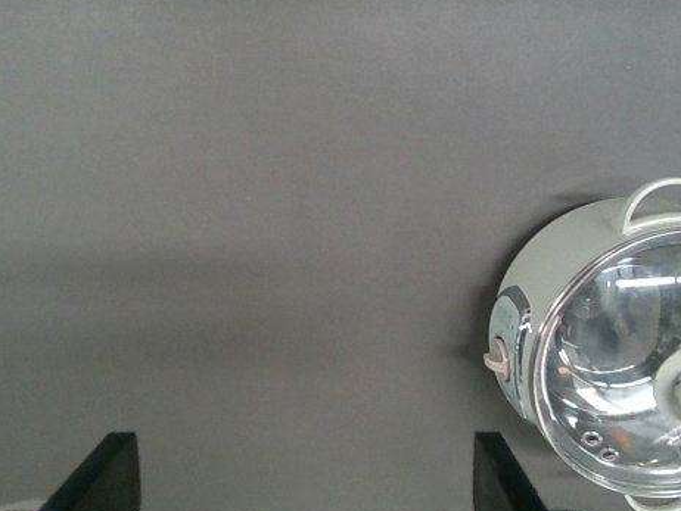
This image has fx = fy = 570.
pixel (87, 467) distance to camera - 12.9 cm.
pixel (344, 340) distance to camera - 60.2 cm.
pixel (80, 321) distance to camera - 59.7 cm.
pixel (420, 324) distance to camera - 59.7 cm.
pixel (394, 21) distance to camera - 51.9 cm.
